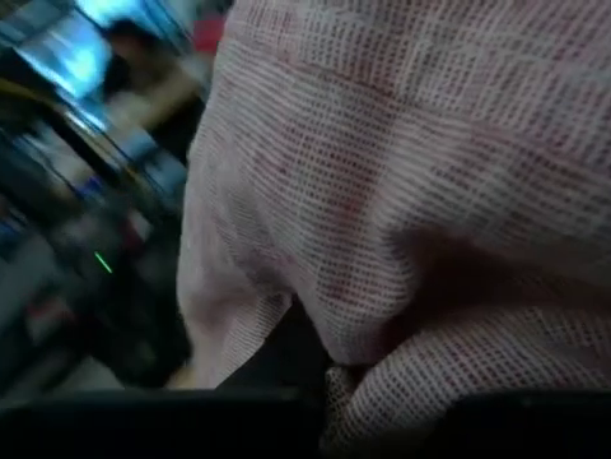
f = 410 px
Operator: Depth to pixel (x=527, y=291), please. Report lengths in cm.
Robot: 7 centimeters
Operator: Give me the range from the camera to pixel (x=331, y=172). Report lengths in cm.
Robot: 7 centimeters
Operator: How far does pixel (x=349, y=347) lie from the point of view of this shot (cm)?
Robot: 8 centimeters
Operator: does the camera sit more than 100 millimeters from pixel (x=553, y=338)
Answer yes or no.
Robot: no
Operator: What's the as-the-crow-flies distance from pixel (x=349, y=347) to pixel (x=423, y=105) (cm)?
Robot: 4 centimeters
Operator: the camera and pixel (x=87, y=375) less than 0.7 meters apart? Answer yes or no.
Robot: no
